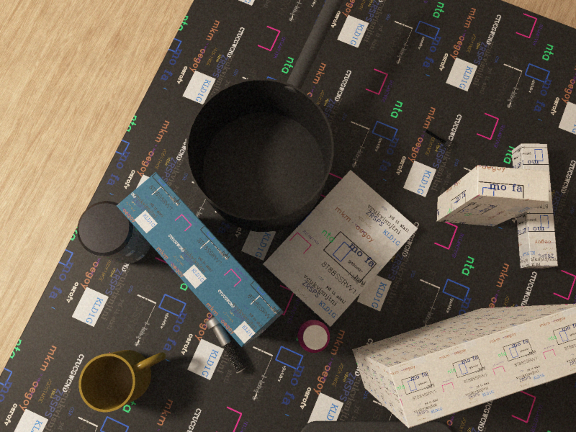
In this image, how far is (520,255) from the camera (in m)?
0.806

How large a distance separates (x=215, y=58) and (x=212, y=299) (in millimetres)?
473

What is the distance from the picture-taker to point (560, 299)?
2.623 ft

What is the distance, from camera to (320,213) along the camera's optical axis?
808 mm

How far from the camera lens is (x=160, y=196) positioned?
0.563 metres

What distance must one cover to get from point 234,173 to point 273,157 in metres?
0.067

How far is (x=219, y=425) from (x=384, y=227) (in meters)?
0.374

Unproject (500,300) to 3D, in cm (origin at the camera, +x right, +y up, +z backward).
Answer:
(31.6, -12.6, -79.9)

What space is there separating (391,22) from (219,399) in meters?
0.649

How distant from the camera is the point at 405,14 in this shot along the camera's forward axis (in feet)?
2.906

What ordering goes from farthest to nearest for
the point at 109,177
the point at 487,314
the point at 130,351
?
the point at 109,177 → the point at 130,351 → the point at 487,314

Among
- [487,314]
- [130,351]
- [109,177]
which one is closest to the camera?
[487,314]

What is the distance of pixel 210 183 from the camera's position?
829 millimetres

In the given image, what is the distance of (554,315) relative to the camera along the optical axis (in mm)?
511

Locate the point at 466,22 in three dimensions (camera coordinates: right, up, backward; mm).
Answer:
(292, 317, -883)

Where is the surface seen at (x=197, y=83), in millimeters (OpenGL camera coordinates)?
(-145, 213, -864)

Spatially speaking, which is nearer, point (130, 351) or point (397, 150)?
point (130, 351)

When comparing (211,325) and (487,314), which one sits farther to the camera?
(211,325)

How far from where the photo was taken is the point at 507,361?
0.503m

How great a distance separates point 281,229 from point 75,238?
31.2 cm

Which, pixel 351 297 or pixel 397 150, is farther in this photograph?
pixel 397 150

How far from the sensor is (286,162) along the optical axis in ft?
2.739

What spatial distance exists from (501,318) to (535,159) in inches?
12.29
